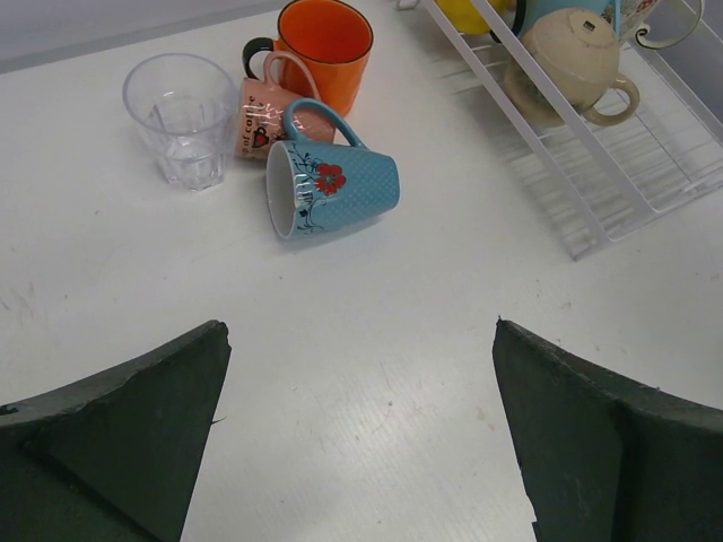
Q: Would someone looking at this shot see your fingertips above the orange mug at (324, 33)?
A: No
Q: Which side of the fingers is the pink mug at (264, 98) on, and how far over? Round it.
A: 9 centimetres to the left
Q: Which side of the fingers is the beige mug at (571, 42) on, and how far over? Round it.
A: 19 centimetres to the right
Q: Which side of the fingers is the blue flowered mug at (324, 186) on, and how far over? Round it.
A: 3 centimetres to the left
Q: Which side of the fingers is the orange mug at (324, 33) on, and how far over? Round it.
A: 4 centimetres to the left
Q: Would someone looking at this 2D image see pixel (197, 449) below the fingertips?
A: Yes
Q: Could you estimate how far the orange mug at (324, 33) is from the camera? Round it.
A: Around 44 centimetres
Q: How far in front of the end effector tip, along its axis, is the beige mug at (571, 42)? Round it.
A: Around 34 centimetres
